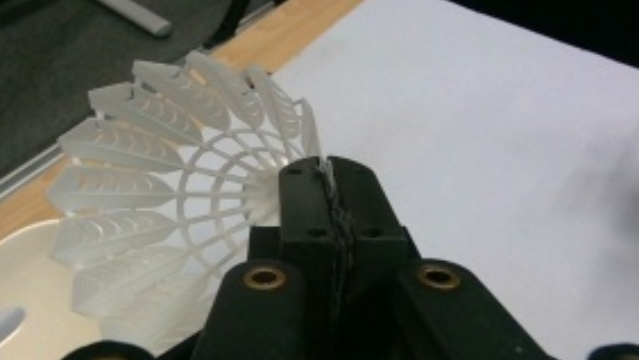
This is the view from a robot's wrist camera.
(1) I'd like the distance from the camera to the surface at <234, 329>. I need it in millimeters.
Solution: 63
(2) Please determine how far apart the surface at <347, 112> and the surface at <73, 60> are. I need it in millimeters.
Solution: 1356
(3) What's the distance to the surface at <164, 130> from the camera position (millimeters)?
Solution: 172
